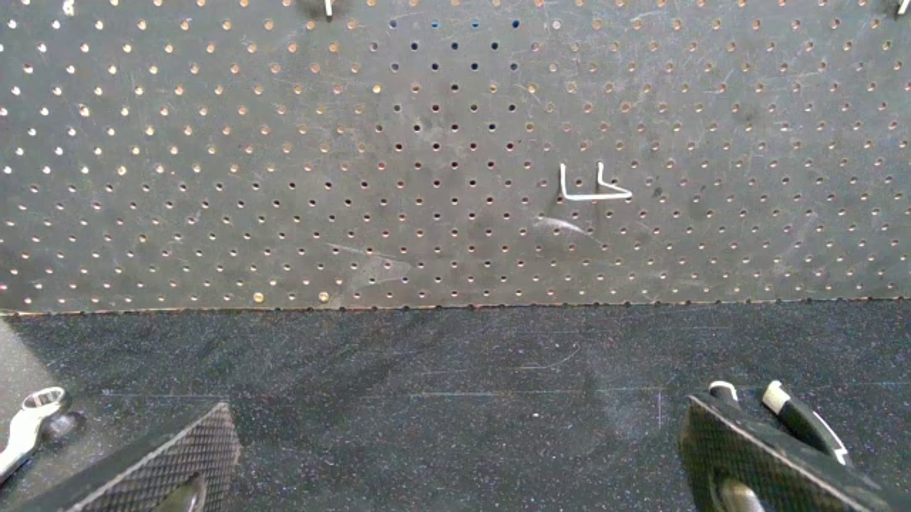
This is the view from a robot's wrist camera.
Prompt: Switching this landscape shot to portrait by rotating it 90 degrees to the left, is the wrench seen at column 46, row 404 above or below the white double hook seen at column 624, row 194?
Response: below

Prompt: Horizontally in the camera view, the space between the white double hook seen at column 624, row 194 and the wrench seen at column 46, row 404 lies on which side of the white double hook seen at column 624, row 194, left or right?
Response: left

